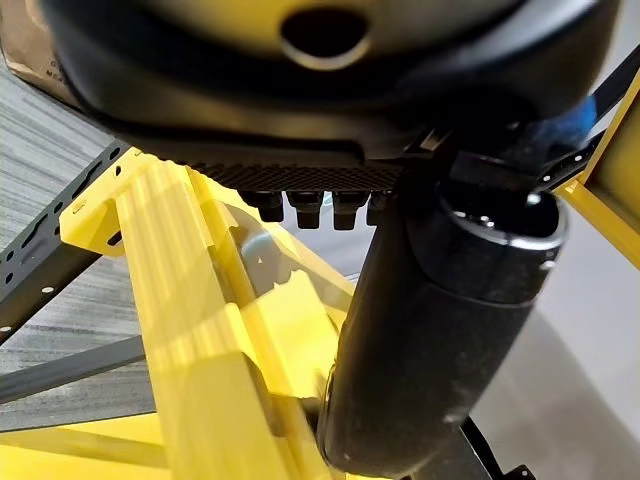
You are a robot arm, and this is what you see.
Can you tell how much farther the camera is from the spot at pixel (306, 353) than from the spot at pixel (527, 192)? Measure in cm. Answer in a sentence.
Along the optical axis, the spot at pixel (306, 353) lies beyond the spot at pixel (527, 192) by 7.8 cm.
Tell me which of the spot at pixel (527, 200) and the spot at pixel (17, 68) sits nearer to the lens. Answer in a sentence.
Looking at the spot at pixel (527, 200) and the spot at pixel (17, 68), what sits nearer the lens is the spot at pixel (527, 200).
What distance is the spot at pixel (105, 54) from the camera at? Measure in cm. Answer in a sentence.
Along the camera's viewing axis, the spot at pixel (105, 54) is 4.4 cm out.
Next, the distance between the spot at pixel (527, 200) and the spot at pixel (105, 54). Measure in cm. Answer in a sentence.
The segment joining the spot at pixel (527, 200) and the spot at pixel (105, 54) has a length of 7.3 cm.
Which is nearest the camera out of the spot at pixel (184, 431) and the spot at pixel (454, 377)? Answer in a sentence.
Looking at the spot at pixel (184, 431) and the spot at pixel (454, 377), what sits nearer the lens is the spot at pixel (454, 377).
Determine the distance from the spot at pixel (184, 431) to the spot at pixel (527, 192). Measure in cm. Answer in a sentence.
The spot at pixel (184, 431) and the spot at pixel (527, 192) sit about 12.7 cm from each other.
